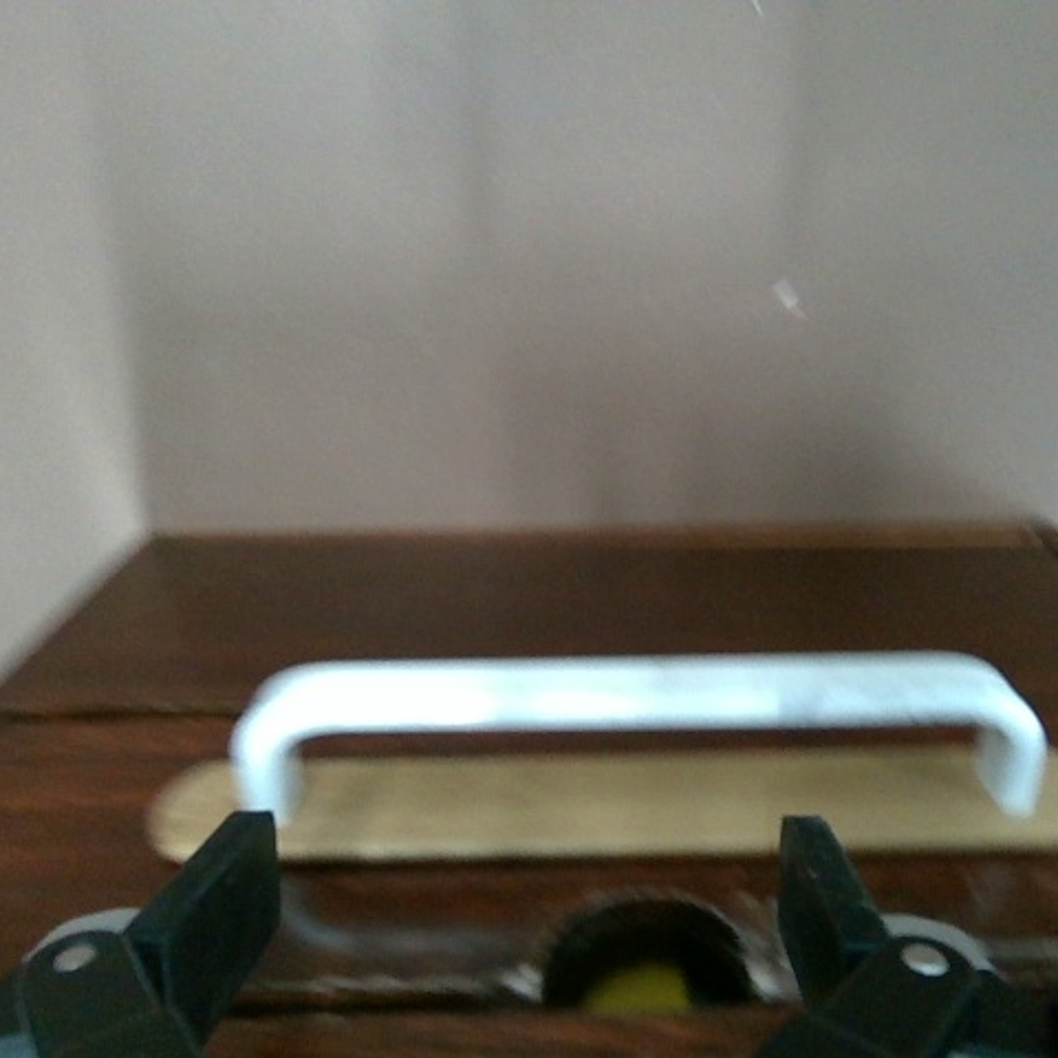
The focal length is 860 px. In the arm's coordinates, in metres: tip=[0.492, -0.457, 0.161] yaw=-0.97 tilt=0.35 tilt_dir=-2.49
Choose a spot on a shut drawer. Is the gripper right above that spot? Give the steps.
Shut drawer: pixel (530, 642)
Spot straight below the gripper: (530, 804)
Gap right in the image ~ -0.003 m
Gap up in the image ~ -0.009 m (as if seen from straight overhead; perspective puts the point's pixel above the landing spot)
Image right, in the arm's axes = (cos(yaw), sin(yaw)) = (cos(-0.97), sin(-0.97)) = (0.565, -0.825)
Image up, in the arm's axes = (-sin(yaw), cos(yaw)) = (0.825, 0.565)
Move = gap right * image right + gap up * image up = -0.003 * (0.565, -0.825) + (-0.009) * (0.825, 0.565) = (-0.009, -0.003) m
Goal = tip + move = (0.492, -0.457) + (-0.009, -0.003) = (0.483, -0.460) m
Distance to move = sqrt((-0.009)**2 + (-0.003)**2) = 0.009 m
Lined up (within 0.02 m)? 0.009 < 0.02, so yes
